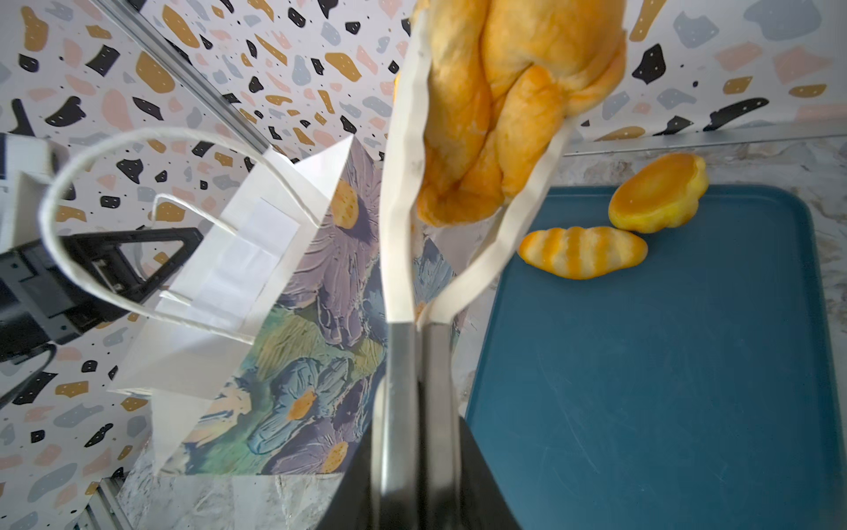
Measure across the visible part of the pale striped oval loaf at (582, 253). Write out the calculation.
Physical size ≈ 5.4 cm
Edge pixels: (582, 228), (582, 279)
Apparent size = 279 - 228 = 51 px
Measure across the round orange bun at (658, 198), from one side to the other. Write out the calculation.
Physical size ≈ 7.1 cm
Edge pixels: (650, 163), (666, 227)
Apparent size = sqrt((666 - 650)^2 + (227 - 163)^2) = 66 px
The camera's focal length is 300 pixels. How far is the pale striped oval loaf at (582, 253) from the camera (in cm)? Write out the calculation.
Distance = focal length * physical size / apparent size = 300 * 5.4 / 51 = 31.8 cm
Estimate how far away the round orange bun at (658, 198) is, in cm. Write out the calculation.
Distance = focal length * physical size / apparent size = 300 * 7.1 / 66 = 32.3 cm
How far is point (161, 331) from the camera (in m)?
0.23
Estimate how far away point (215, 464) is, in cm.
16.1
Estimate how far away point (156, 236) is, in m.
0.26
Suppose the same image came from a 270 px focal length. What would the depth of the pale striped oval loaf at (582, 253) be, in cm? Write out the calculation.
Distance = focal length * physical size / apparent size = 270 * 5.4 / 51 = 28.6 cm
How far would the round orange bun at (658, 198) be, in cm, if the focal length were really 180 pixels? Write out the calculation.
Distance = focal length * physical size / apparent size = 180 * 7.1 / 66 = 19.4 cm
